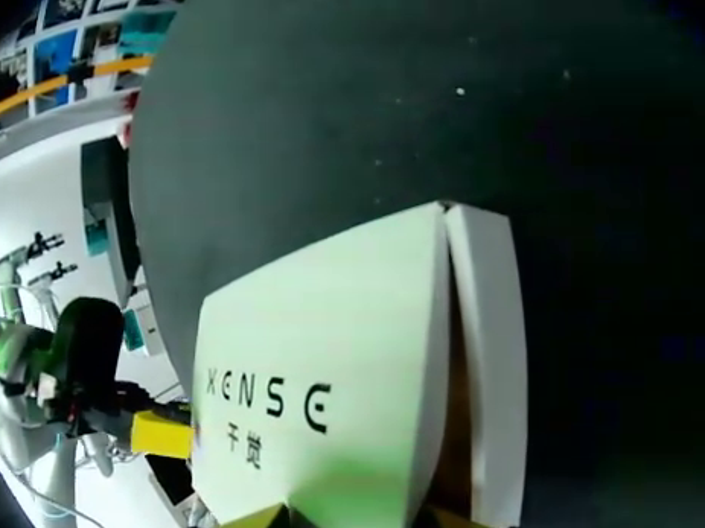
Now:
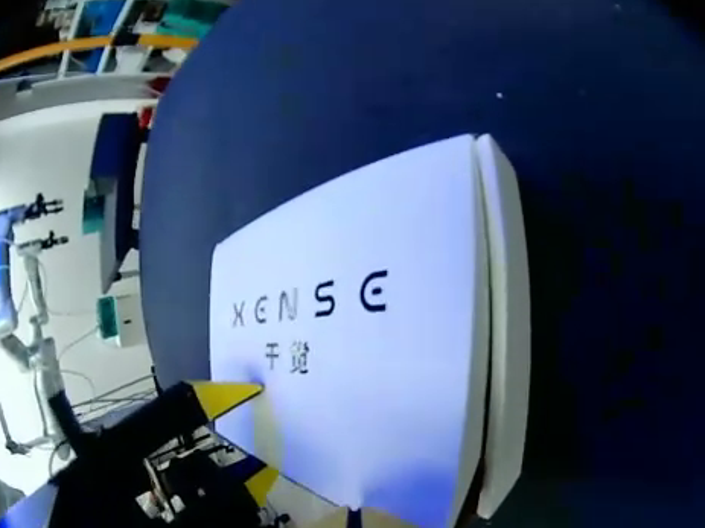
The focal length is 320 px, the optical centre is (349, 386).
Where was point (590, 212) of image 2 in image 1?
[586, 248]
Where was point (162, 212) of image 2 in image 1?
[156, 240]
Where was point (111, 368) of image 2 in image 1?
[143, 378]
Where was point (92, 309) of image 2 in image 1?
hidden
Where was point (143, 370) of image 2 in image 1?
[175, 374]
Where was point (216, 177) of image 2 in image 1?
[195, 209]
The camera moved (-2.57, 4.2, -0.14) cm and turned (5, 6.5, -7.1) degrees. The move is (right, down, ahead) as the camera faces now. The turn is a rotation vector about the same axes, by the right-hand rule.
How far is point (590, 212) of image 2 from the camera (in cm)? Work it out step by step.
Match in image 1: (586, 248)
Lens distortion: too large to triangulate
Depth by eye ≈ 8.6 cm
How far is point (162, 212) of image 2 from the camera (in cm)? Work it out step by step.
Match in image 1: (156, 240)
Lens distortion: too large to triangulate
Depth by eye ≈ 41.0 cm
